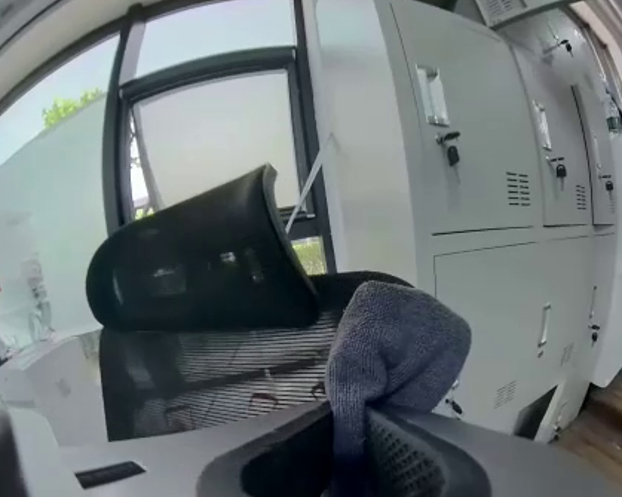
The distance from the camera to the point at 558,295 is 33.9 cm.
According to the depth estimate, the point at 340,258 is 90.2 cm from the camera.
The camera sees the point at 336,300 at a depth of 19.8 cm.
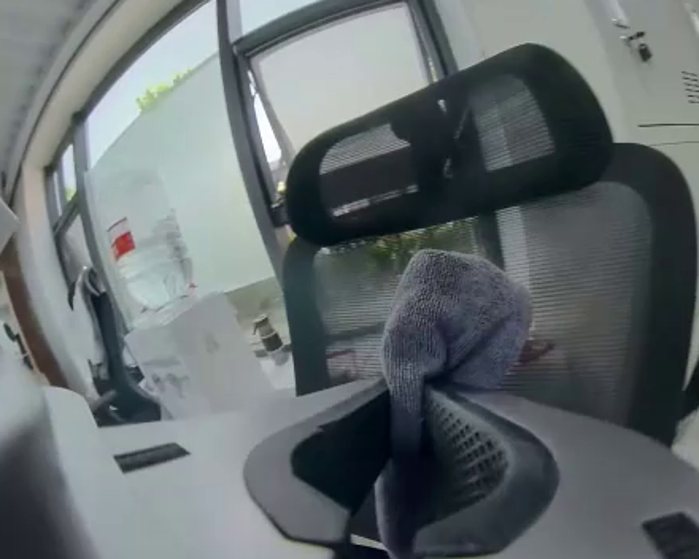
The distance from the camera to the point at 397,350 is 9.8 cm.
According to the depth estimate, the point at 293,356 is 39.4 cm from the camera.
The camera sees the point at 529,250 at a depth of 19.5 cm.
